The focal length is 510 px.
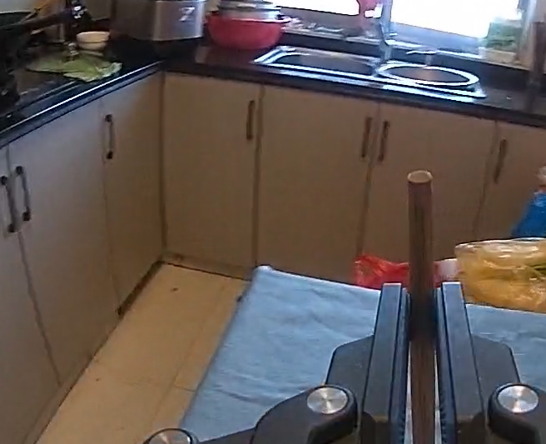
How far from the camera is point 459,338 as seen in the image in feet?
0.306

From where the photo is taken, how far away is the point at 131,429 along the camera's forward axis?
1.278 meters

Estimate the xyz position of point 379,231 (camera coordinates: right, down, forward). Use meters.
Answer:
(0.352, 0.031, 1.669)

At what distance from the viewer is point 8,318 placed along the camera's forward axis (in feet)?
3.497

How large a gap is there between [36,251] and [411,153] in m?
1.111

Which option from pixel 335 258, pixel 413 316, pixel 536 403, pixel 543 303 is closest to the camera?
pixel 536 403

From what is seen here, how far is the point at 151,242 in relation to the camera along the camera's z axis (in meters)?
1.821

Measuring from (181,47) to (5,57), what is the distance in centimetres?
68.2

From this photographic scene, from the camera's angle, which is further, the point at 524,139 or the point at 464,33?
the point at 464,33

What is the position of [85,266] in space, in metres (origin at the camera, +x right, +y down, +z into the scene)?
(-0.544, 0.135, 1.394)

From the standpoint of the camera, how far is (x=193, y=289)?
1.850 m

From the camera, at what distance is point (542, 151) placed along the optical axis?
54.85 inches

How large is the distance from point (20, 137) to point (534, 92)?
1.625 meters

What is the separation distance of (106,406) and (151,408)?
13.2cm

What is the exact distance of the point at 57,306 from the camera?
50.03 inches

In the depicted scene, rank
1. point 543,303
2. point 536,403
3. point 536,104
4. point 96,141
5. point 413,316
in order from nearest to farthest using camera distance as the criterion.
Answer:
point 536,403, point 413,316, point 543,303, point 96,141, point 536,104

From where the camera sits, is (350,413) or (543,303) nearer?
(350,413)

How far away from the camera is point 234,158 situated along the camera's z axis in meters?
1.693

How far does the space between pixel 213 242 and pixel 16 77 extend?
36.06 inches

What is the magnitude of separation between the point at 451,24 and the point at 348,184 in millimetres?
874

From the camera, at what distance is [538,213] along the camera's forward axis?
1011 mm

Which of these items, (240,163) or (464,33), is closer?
(240,163)

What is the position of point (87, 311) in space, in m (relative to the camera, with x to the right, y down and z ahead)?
(-0.560, 0.265, 1.435)
